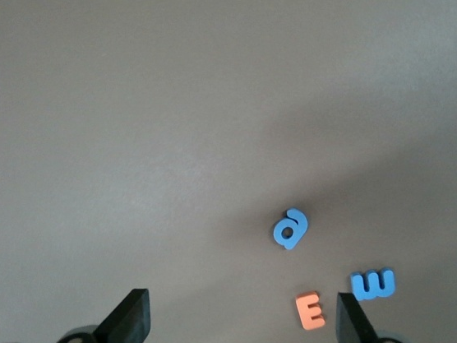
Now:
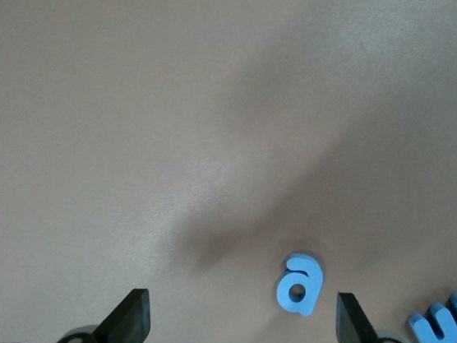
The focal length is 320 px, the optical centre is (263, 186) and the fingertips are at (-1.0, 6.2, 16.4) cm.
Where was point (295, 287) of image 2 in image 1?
[287, 229]
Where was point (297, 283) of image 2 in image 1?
[289, 226]
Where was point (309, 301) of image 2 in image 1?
[293, 240]
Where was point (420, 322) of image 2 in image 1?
[357, 277]
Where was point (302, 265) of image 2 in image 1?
[297, 215]
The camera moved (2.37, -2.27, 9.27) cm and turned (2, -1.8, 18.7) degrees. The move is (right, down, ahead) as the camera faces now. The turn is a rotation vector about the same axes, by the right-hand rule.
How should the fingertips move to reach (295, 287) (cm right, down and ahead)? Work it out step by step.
Same point in image 1: (287, 229)
Lens distortion: small
Without the rotation = (287, 229) rotated by (-2, 1.8, -18.7) degrees = (312, 229)
Shift in y = 229 − 287 = -58 px
Pixels from centre = 229 − 186 = 43 px
Depth = (focal length × move down − pixels from centre × move ahead) / shift = (320 × (-2.27) − 43 × 9.27) / (-58) = (-726.4 − 398.61) / (-58) = -1125.01 / (-58) = 19.4 cm
Right of the camera = (x − centre x) × depth / focal length = (295 − 263) × 19.4 / 320 = 1.9 cm
Down from the camera = (y − centre y) × depth / focal length = (287 − 186) × 19.4 / 320 = 6.1 cm
Offset = (right, down, depth) − fingertips = (1.9, 6.1, 19.4) − (-1.0, 6.2, 16.4) = (2.9, -0.1, 3.0) cm
Between the fingers? no
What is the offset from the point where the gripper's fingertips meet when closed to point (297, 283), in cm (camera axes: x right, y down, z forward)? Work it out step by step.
Same point in image 1: (289, 226)
Lens distortion: small
Without the rotation = (289, 226) rotated by (-2, 1.8, -18.7) degrees = (312, 225)
Shift in y = 225 − 283 = -58 px
Pixels from centre = 225 − 186 = 39 px
Depth = (focal length × move down − pixels from centre × move ahead) / shift = (320 × (-2.27) − 39 × 9.27) / (-58) = (-726.4 − 361.53) / (-58) = -1087.93 / (-58) = 18.8 cm
Right of the camera = (x − centre x) × depth / focal length = (297 − 263) × 18.8 / 320 = 2.0 cm
Down from the camera = (y − centre y) × depth / focal length = (283 − 186) × 18.8 / 320 = 5.7 cm
Offset = (right, down, depth) − fingertips = (2.0, 5.7, 18.8) − (-1.0, 6.2, 16.4) = (3.0, -0.5, 2.4) cm
Between the fingers? no
